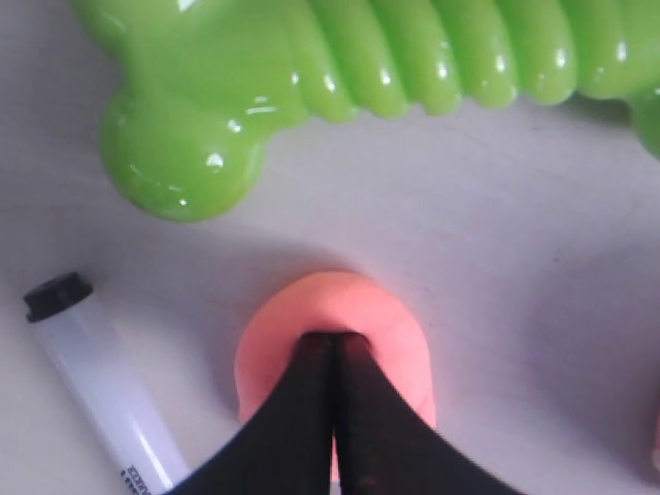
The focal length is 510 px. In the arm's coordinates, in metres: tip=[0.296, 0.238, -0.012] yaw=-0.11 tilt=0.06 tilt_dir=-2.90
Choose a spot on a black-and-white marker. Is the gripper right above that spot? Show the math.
Black-and-white marker: pixel (98, 389)
Spot straight below the gripper: (336, 346)
Gap right in the picture ≈ -0.057 m
Gap up in the picture ≈ -0.007 m
Picture right, in the arm's axes = (cos(yaw), sin(yaw)) = (cos(-0.11), sin(-0.11)) = (0.994, -0.110)
Picture up, in the arm's axes = (-sin(yaw), cos(yaw)) = (0.110, 0.994)
Move = gap right · picture right + gap up · picture up = -0.057 · (0.994, -0.110) + (-0.007) · (0.110, 0.994) = (-0.057, -0.001) m
New position = tip + move = (0.296, 0.238) + (-0.057, -0.001) = (0.239, 0.237) m
Length of the move = √((-0.057)² + (-0.001)²) = 0.057 m
Lined up (within 0.02 m)? 0.057 ≥ 0.02, so no
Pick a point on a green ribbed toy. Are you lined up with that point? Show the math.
Green ribbed toy: pixel (339, 62)
Spot straight below the gripper: (336, 346)
Gap right in the picture ≈ -0.001 m
Gap up in the picture ≈ 0.069 m
Picture right, in the arm's axes = (cos(yaw), sin(yaw)) = (cos(-0.11), sin(-0.11)) = (0.994, -0.110)
Picture up, in the arm's axes = (-sin(yaw), cos(yaw)) = (0.110, 0.994)
Move = gap right · picture right + gap up · picture up = -0.001 · (0.994, -0.110) + 0.069 · (0.110, 0.994) = (0.007, 0.069) m
New position = tip + move = (0.296, 0.238) + (0.007, 0.069) = (0.303, 0.307) m
Length of the move = √(0.007² + 0.069²) = 0.069 m
Lined up (within 0.02 m)? 0.069 ≥ 0.02, so no
